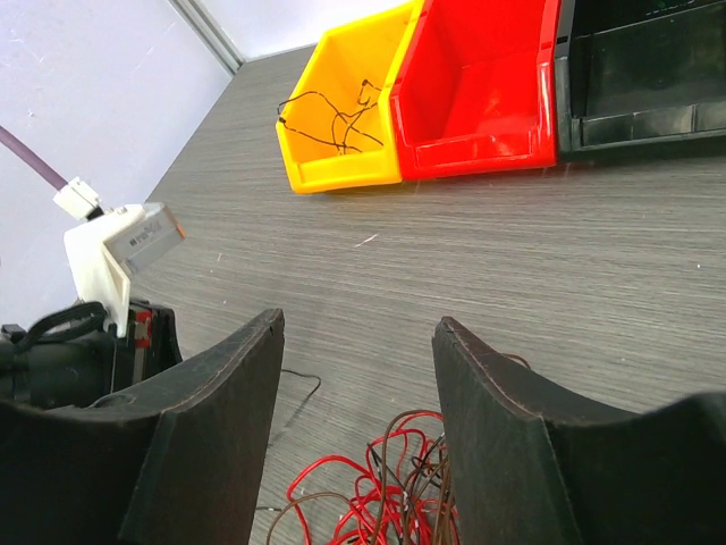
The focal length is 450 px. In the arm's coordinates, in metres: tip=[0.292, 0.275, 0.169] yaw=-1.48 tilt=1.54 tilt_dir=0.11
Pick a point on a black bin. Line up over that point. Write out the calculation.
Black bin: pixel (639, 63)
Spot straight below the gripper: (486, 447)
Gap right in the image ≈ 0.170 m
Gap up in the image ≈ 0.263 m
Image right, in the arm's axes = (cos(yaw), sin(yaw)) = (cos(-1.48), sin(-1.48)) = (0.091, -0.996)
Image up, in the arm's axes = (-sin(yaw), cos(yaw)) = (0.996, 0.091)
Move = gap right · image right + gap up · image up = 0.170 · (0.091, -0.996) + 0.263 · (0.996, 0.091) = (0.277, -0.145) m
Goal = tip + move = (0.292, 0.275) + (0.277, -0.145) = (0.569, 0.130) m
Distance to move = √(0.277² + (-0.145)²) = 0.313 m
Lined up to begin with (within 0.02 m)? 0.313 ≥ 0.02, so no
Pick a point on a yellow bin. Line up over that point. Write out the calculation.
Yellow bin: pixel (334, 127)
Spot straight below the gripper: (486, 447)
Gap right in the image ≈ -0.095 m
Gap up in the image ≈ 0.324 m
Image right, in the arm's axes = (cos(yaw), sin(yaw)) = (cos(-1.48), sin(-1.48)) = (0.091, -0.996)
Image up, in the arm's axes = (-sin(yaw), cos(yaw)) = (0.996, 0.091)
Move = gap right · image right + gap up · image up = -0.095 · (0.091, -0.996) + 0.324 · (0.996, 0.091) = (0.314, 0.124) m
Goal = tip + move = (0.292, 0.275) + (0.314, 0.124) = (0.606, 0.399) m
Distance to move = √(0.314² + 0.124²) = 0.338 m
Lined up to begin with (within 0.02 m)? 0.338 ≥ 0.02, so no
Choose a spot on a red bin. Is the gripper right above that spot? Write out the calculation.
Red bin: pixel (472, 95)
Spot straight below the gripper: (486, 447)
Gap right in the image ≈ 0.043 m, after correcting for the viewing angle (in raw pixels, the point is left of the landing spot)
Gap up in the image ≈ 0.311 m
Image right, in the arm's axes = (cos(yaw), sin(yaw)) = (cos(-1.48), sin(-1.48)) = (0.091, -0.996)
Image up, in the arm's axes = (-sin(yaw), cos(yaw)) = (0.996, 0.091)
Move = gap right · image right + gap up · image up = 0.043 · (0.091, -0.996) + 0.311 · (0.996, 0.091) = (0.314, -0.015) m
Goal = tip + move = (0.292, 0.275) + (0.314, -0.015) = (0.606, 0.260) m
Distance to move = √(0.314² + (-0.015)²) = 0.314 m
Lined up (within 0.02 m)? 0.314 ≥ 0.02, so no
